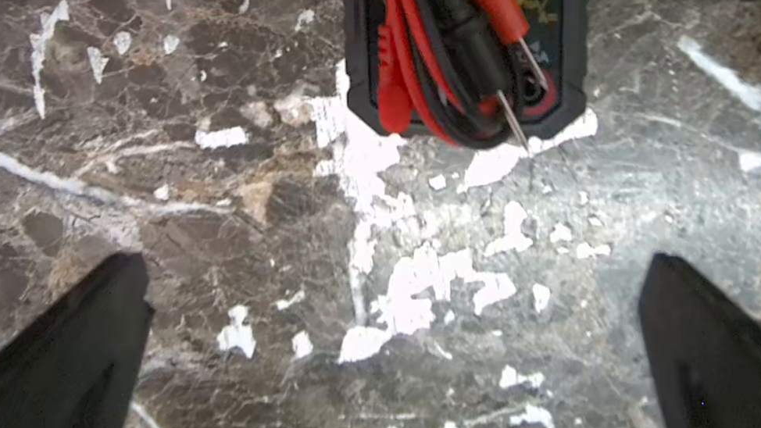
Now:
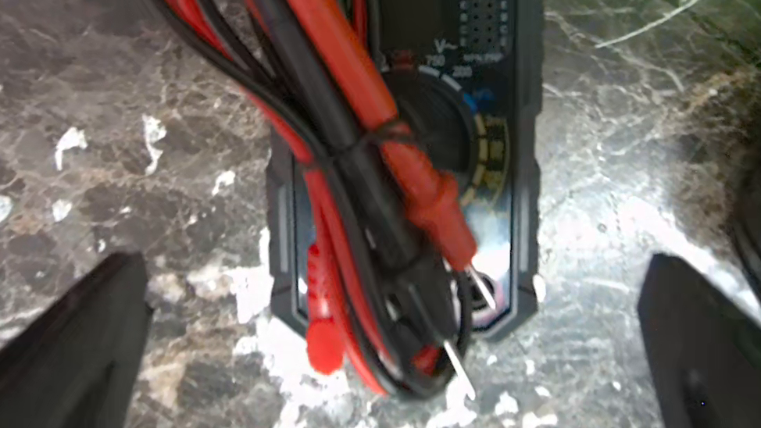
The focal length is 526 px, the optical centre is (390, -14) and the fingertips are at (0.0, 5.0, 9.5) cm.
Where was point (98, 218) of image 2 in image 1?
[200, 51]
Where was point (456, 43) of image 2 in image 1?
out of view
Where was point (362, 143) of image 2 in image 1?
out of view
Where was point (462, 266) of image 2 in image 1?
[512, 40]
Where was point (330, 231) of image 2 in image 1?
out of view
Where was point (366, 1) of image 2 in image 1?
out of view
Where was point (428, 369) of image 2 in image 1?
[487, 114]
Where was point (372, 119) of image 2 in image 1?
out of view
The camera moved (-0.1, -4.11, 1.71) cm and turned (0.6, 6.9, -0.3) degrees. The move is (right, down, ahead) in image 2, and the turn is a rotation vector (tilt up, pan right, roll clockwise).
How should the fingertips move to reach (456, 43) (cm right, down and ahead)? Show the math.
In image 1: out of view, so can't triangulate
Depth by eye ≈ 11.9 cm
Right of the camera = (x - centre x) · depth / focal length = (456 - 390) · 11.9 / 526 = 1.5 cm
Down from the camera = (y - centre y) · depth / focal length = (43 - (-14)) · 11.9 / 526 = 1.3 cm
From the fingertips = (right, down, depth) - fingertips = (1.5, 1.3, 11.9) - (0.0, 5.0, 9.5) = (1.5, -3.7, 2.4) cm
Between the fingers? no
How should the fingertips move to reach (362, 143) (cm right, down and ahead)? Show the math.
In image 1: out of view, so can't triangulate
Depth by eye ≈ 10.1 cm
Right of the camera ≈ -0.5 cm
Down from the camera ≈ 2.8 cm
From the fingertips = (right, down, depth) - fingertips = (-0.5, 2.8, 10.1) - (0.0, 5.0, 9.5) = (-0.5, -2.2, 0.6) cm
Between the fingers? no
